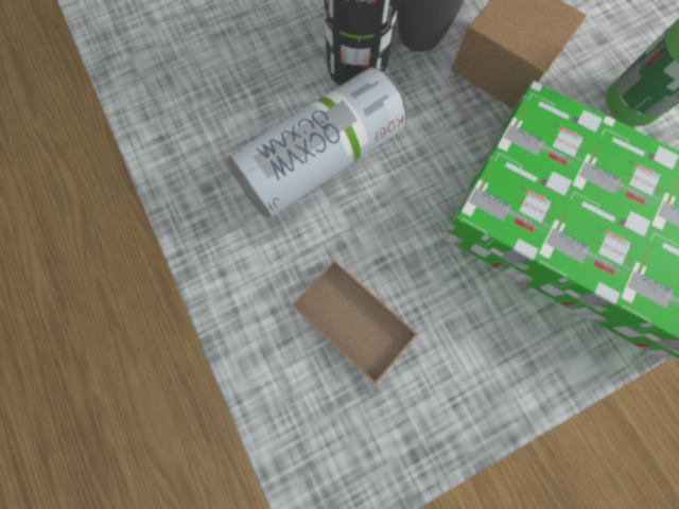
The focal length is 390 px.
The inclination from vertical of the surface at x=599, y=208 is 90°.
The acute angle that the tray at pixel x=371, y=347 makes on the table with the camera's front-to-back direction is 48°.
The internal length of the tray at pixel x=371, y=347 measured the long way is 0.078 meters.
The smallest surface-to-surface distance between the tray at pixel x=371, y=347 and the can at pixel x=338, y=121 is 0.053 meters.
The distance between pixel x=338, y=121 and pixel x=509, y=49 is 0.143 meters.
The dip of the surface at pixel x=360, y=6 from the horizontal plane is 90°.
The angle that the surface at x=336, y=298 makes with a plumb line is 90°.
